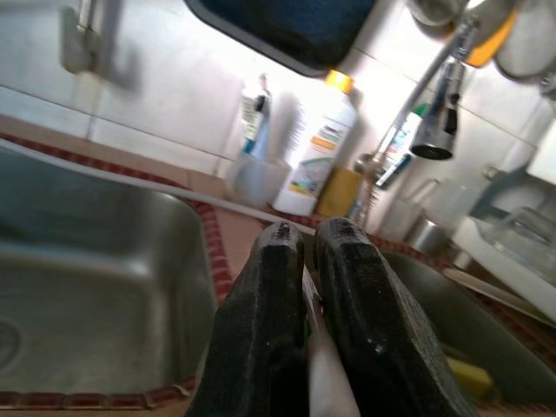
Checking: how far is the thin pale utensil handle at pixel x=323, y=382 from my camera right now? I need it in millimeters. 57 mm.
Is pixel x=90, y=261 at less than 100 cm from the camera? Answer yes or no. Yes.
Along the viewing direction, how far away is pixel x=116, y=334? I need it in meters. 0.433 m.
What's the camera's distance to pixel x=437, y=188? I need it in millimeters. 709 mm.
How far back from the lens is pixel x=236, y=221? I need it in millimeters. 476 mm.
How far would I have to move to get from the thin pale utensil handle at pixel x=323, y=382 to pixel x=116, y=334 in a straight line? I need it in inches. 17.7 in.
